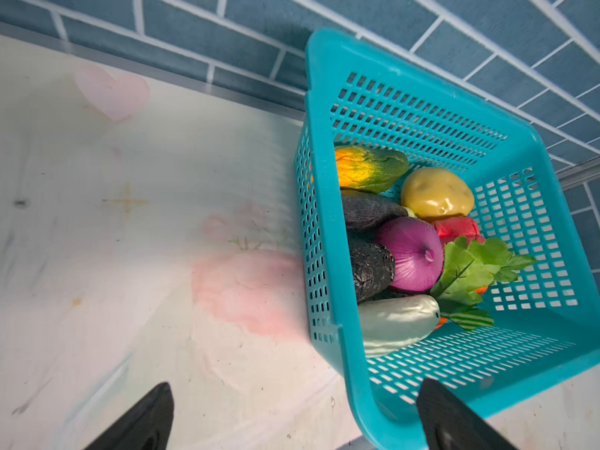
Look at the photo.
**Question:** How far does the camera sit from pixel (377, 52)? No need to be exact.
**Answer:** The camera is 22 centimeters from pixel (377, 52).

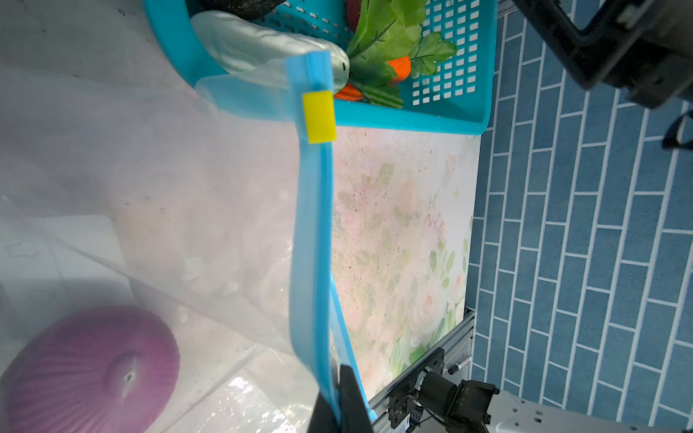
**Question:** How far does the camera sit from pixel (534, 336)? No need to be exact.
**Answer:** The camera is 61 centimeters from pixel (534, 336).

